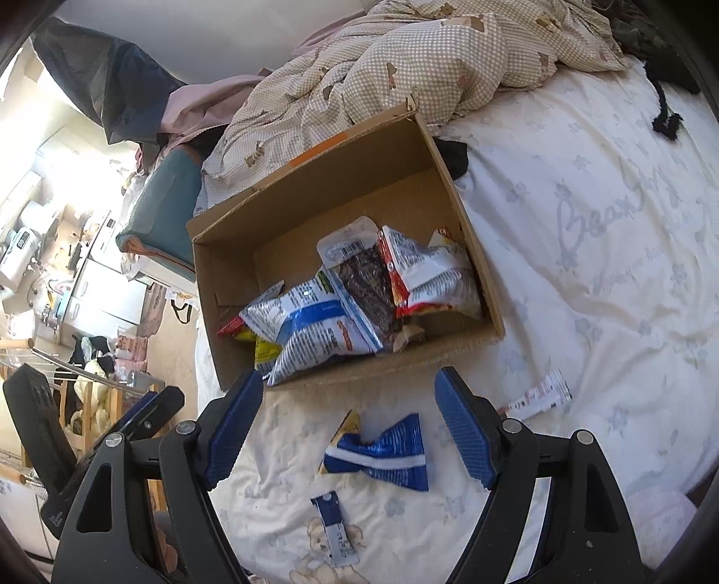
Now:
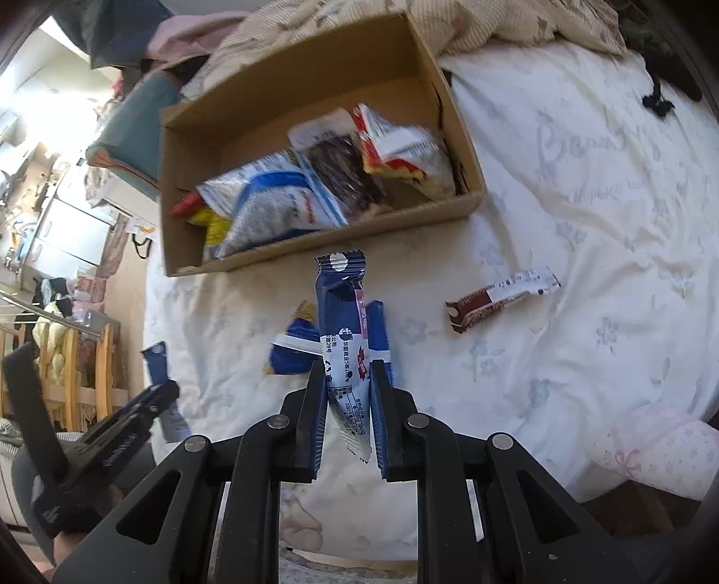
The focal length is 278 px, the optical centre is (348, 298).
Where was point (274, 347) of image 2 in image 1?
[327, 456]
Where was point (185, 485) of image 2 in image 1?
on the gripper
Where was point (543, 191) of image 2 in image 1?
[563, 285]
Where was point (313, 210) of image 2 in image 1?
[350, 338]
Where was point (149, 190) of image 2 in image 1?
[184, 272]
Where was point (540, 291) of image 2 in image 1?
[553, 404]
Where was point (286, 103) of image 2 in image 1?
[310, 211]
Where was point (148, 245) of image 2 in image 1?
[188, 310]
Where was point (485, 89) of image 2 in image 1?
[502, 162]
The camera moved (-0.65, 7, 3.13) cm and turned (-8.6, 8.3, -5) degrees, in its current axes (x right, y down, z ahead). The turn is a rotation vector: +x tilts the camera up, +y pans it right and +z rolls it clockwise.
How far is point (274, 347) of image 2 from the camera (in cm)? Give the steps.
Match in image 1: (327, 456)
Lens distortion: too large to triangulate
Estimated depth: about 21.7 cm
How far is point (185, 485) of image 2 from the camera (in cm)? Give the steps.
Match in image 1: it moves with the camera, so can't triangulate
Estimated depth: about 4.4 cm
